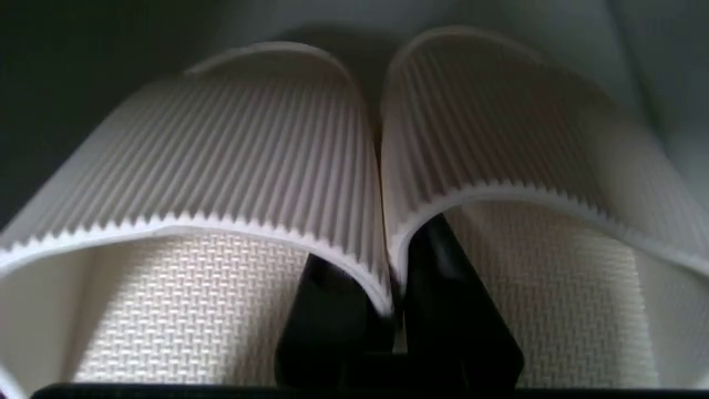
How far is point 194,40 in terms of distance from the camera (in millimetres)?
251

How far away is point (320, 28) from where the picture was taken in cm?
26.0

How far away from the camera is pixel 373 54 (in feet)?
0.853

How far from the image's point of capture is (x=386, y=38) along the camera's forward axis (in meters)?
0.261

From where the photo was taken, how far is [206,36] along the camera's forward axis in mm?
253

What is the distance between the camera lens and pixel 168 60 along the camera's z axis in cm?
24.2

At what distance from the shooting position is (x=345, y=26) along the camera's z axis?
10.23 inches

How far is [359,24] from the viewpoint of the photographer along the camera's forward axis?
260 millimetres

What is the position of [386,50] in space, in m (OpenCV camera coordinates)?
(0.025, -0.105, 0.260)

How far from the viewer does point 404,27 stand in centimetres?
26.0
